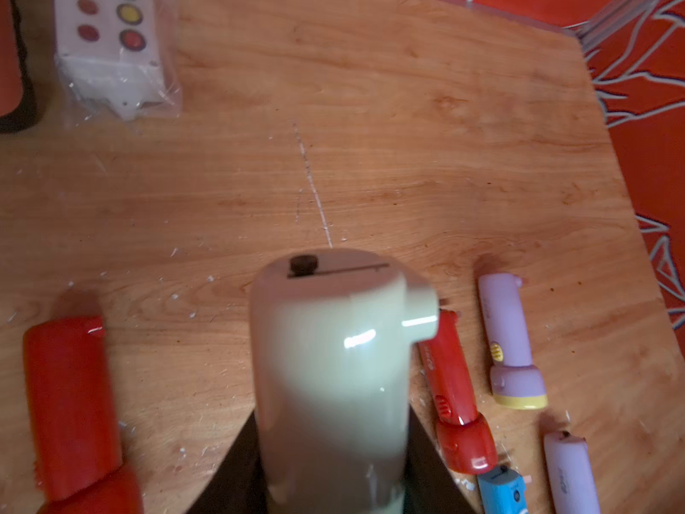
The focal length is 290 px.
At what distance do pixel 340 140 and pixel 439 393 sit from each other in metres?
0.244

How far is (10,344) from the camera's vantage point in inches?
6.78

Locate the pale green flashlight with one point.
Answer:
[326, 347]

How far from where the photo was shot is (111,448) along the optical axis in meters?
0.163

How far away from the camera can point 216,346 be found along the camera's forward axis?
0.216 m

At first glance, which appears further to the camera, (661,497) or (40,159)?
(661,497)

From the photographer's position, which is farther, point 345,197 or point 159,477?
point 345,197

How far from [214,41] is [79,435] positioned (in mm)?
298

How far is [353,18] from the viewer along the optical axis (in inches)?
13.01

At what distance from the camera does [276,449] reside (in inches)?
2.50

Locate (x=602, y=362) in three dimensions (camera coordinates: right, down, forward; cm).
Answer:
(34.1, 13.0, 39.3)

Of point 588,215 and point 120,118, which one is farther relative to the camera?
point 588,215

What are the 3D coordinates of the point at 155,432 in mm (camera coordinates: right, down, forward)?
(-127, 111, 193)

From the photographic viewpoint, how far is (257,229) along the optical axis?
0.244 m

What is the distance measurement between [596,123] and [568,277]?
29.7cm

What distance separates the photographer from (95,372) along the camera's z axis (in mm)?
167

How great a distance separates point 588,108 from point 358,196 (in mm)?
499

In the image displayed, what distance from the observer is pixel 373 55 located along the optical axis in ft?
1.092
